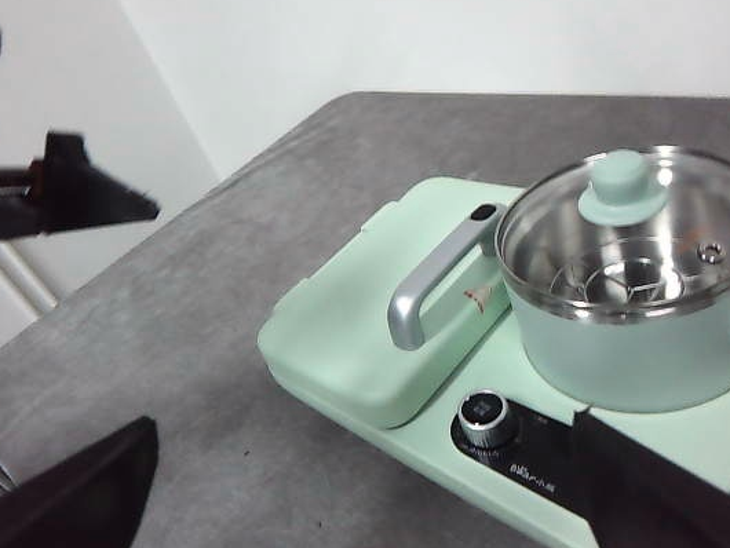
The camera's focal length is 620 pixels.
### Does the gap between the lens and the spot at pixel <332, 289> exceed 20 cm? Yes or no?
Yes.

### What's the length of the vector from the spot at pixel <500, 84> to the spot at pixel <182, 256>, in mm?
About 517 mm.

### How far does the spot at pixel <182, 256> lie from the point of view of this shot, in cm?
About 87 cm.

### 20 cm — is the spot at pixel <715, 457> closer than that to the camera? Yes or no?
No.

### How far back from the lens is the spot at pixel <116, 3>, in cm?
About 134 cm.

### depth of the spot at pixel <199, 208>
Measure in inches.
About 38 in.

